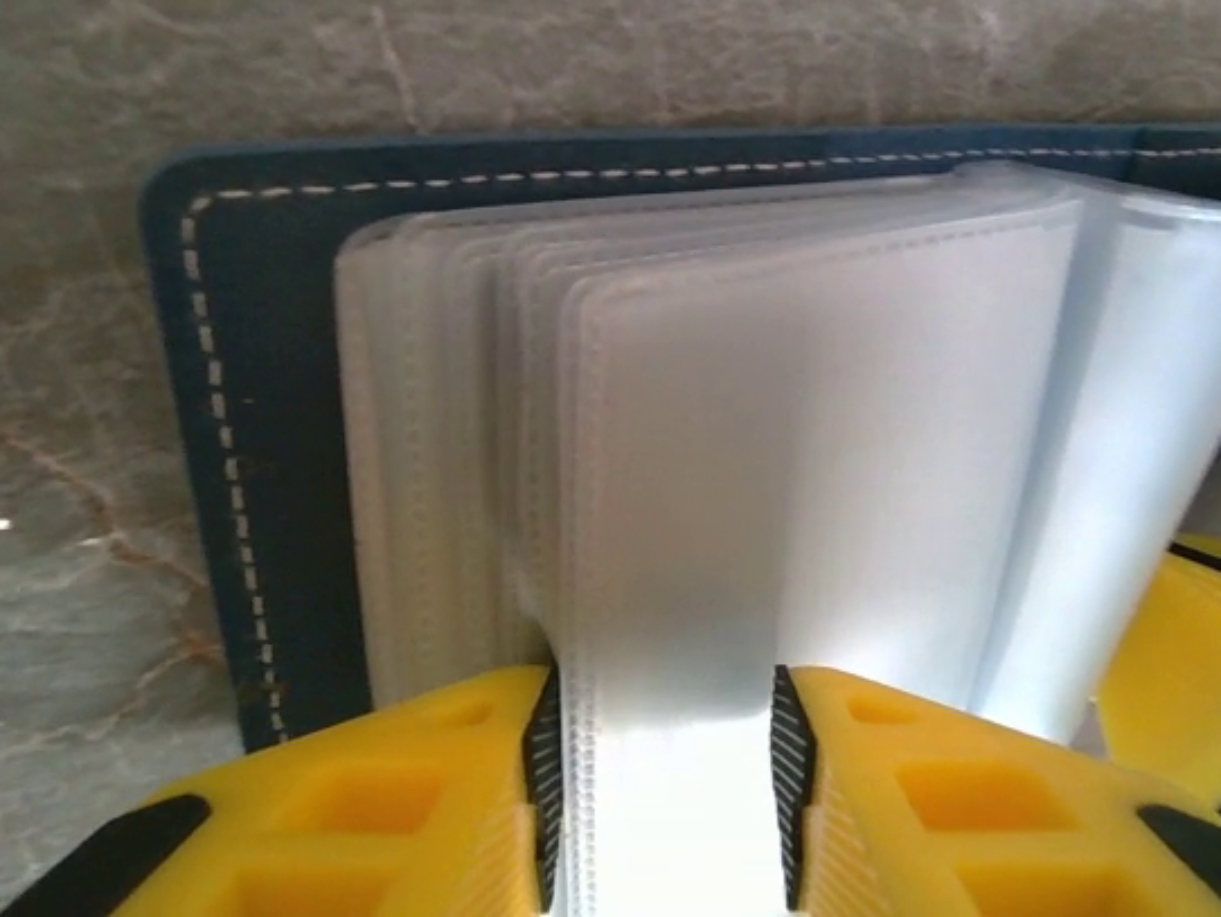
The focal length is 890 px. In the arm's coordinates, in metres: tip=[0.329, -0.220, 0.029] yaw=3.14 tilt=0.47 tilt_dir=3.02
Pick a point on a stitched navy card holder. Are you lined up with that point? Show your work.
Stitched navy card holder: at (253, 397)
Where the gripper would land: (663, 696)
Error right in the picture ≈ -0.031 m
Error up in the picture ≈ 0.039 m
Picture right, in the arm's axes = (cos(yaw), sin(yaw)) = (cos(3.14), sin(3.14)) = (-1.000, 0.002)
Picture up, in the arm's axes = (-sin(yaw), cos(yaw)) = (-0.002, -1.000)
Move = error right · picture right + error up · picture up = -0.031 · (-1.000, 0.002) + 0.039 · (-0.002, -1.000) = (0.031, -0.039) m
Goal = tip + move = (0.329, -0.220) + (0.031, -0.039) = (0.360, -0.259) m
Length of the move = √(0.031² + (-0.039)²) = 0.050 m
Lined up (within 0.02 m)? 0.050 ≥ 0.02, so no
